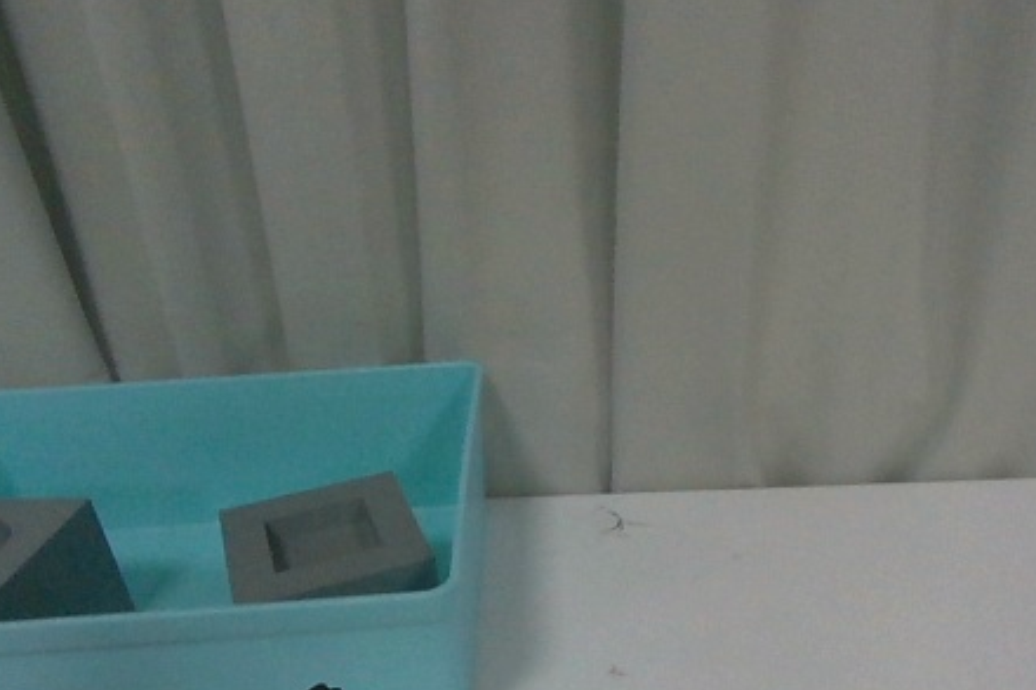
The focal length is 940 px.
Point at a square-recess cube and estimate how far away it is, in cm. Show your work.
Location: (344, 540)
Edge pixels: (226, 558), (419, 528)
Size in the image = sqrt((419 - 226)^2 + (558 - 528)^2) = 195 px
Physical size ≈ 9.0 cm
Depth = focal length * physical size / size in the image = 940 * 9.0 / 195 = 43.4 cm
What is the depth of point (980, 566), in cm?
55.9
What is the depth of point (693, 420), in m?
0.60
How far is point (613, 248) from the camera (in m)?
0.54
